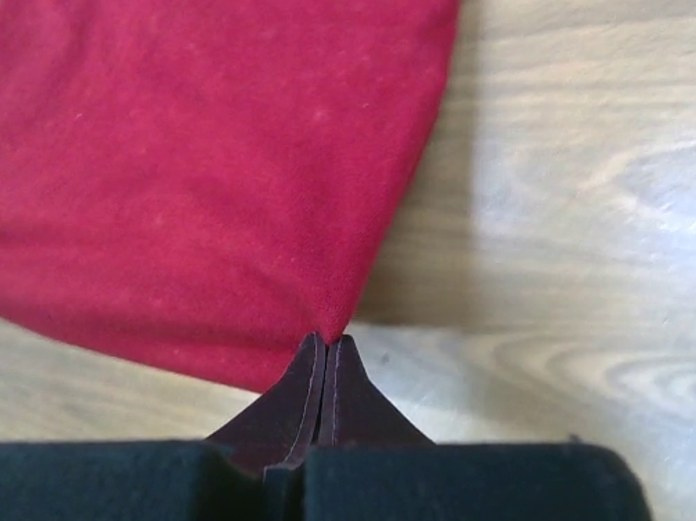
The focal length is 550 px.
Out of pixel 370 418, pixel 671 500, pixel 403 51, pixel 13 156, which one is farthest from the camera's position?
pixel 13 156

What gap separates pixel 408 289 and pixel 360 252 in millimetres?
41

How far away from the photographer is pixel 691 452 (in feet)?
0.58

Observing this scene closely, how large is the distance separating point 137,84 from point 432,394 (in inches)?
7.53

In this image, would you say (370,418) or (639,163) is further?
(639,163)

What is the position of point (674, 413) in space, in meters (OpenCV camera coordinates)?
(0.110, 0.052, 0.179)

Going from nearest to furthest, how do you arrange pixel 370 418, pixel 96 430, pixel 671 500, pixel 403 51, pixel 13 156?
pixel 370 418 < pixel 671 500 < pixel 403 51 < pixel 13 156 < pixel 96 430

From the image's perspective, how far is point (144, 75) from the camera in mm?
253

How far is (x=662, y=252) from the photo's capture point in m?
0.18

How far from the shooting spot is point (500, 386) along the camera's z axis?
7.98 inches

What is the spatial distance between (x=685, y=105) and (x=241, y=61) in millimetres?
173

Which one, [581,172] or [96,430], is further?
[96,430]

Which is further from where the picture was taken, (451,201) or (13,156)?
(13,156)

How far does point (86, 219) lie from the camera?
0.727 feet

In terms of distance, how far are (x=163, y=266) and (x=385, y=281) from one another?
8.6 cm

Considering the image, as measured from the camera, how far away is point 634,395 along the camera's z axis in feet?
0.60

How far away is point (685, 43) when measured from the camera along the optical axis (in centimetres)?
18.2

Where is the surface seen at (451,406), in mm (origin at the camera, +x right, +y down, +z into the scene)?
(40, 57, 210)

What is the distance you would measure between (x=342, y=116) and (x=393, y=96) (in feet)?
0.07

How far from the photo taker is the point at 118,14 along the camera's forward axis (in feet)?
0.87

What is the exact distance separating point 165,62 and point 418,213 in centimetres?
13.6

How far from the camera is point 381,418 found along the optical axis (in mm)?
88

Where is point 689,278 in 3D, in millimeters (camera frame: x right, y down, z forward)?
(114, 6, 179)
